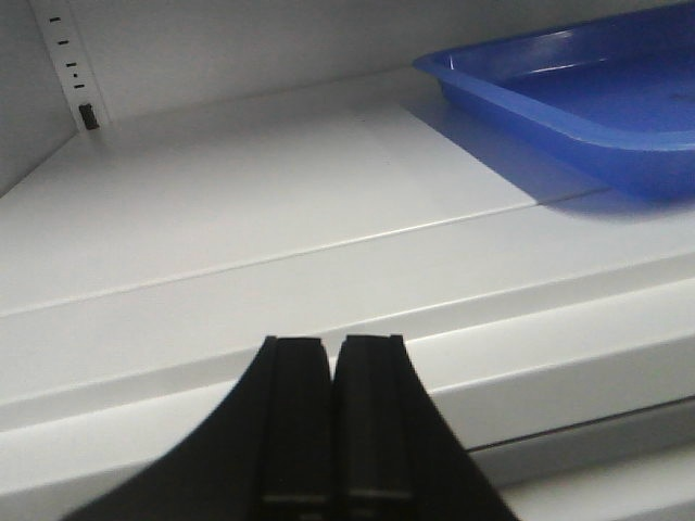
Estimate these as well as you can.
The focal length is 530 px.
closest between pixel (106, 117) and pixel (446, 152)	pixel (446, 152)
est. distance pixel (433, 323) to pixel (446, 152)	14.9cm
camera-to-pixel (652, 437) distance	16.1cm
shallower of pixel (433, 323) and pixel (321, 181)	pixel (433, 323)
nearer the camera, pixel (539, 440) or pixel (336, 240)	pixel (539, 440)
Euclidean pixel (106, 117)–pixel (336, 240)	38.6cm
